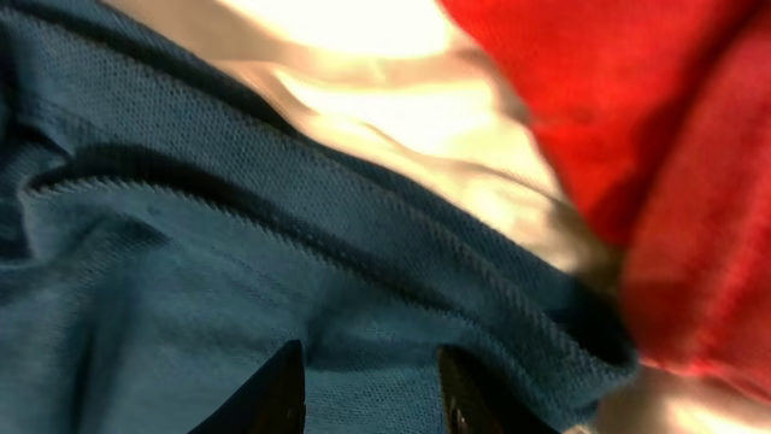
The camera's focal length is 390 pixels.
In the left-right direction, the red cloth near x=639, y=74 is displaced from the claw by 42 mm to the right.
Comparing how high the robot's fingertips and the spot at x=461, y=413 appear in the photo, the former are higher.
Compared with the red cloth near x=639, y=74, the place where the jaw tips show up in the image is lower.
